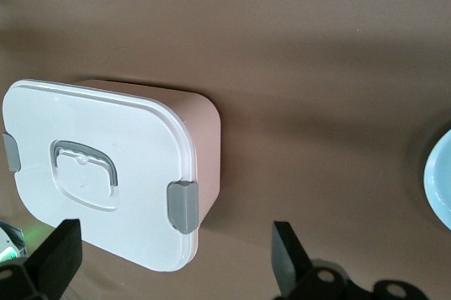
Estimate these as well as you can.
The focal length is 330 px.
my fingertips and the blue plate at (447, 165): how far apart? Answer: ~359 mm
